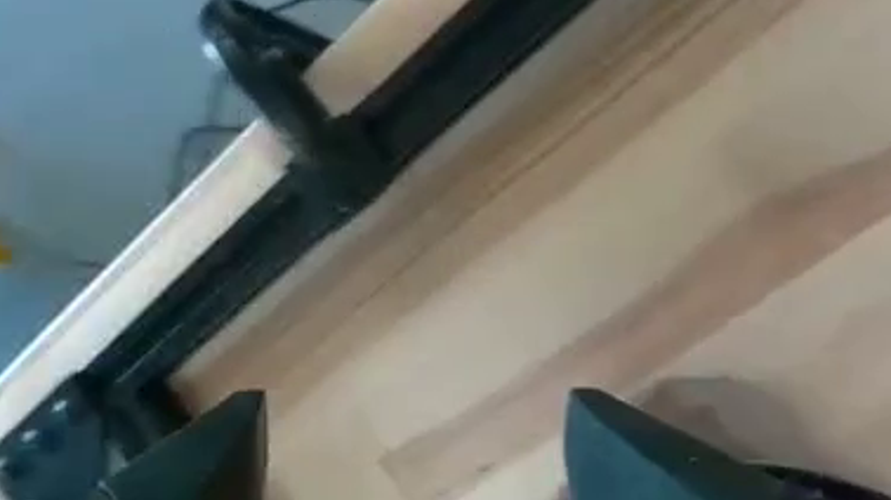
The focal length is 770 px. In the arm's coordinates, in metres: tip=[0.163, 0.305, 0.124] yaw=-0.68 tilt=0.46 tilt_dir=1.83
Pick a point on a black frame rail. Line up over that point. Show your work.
Black frame rail: pixel (354, 147)
Spot straight below the gripper: (554, 325)
Gap right in the picture ≈ -0.058 m
Gap up in the picture ≈ 0.054 m
Picture right, in the arm's axes = (cos(yaw), sin(yaw)) = (cos(-0.68), sin(-0.68)) = (0.778, -0.629)
Picture up, in the arm's axes = (-sin(yaw), cos(yaw)) = (0.629, 0.778)
Move = gap right × picture right + gap up × picture up = -0.058 × (0.778, -0.629) + 0.054 × (0.629, 0.778) = (-0.011, 0.078) m
New position = tip + move = (0.163, 0.305) + (-0.011, 0.078) = (0.152, 0.383) m
Length of the move = √((-0.011)² + 0.078²) = 0.079 m
Lined up already (within 0.02 m)? 0.079 ≥ 0.02, so no
